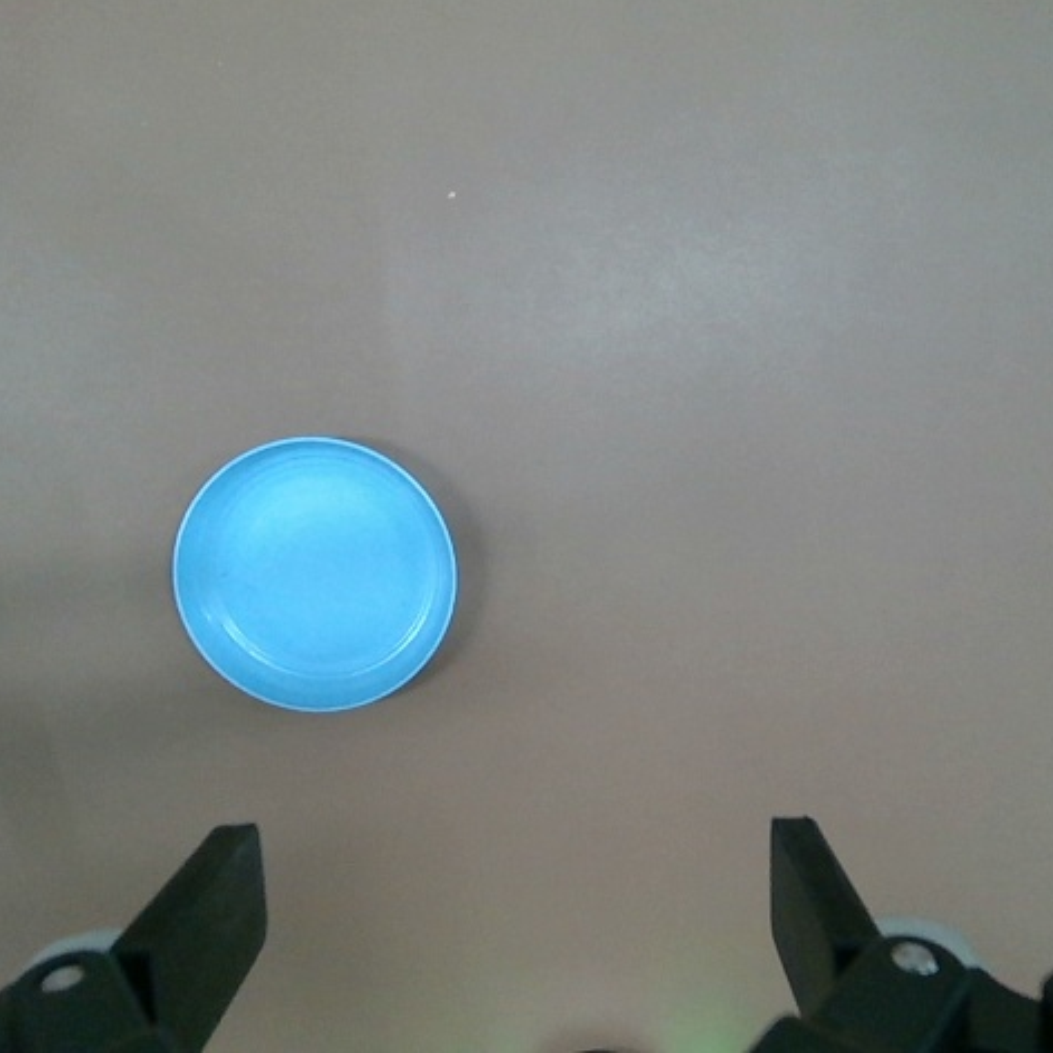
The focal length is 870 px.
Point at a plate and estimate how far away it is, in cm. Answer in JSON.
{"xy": [315, 570], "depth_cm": 62.4}
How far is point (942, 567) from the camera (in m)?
0.66
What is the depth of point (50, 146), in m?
0.57
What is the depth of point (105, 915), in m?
0.66
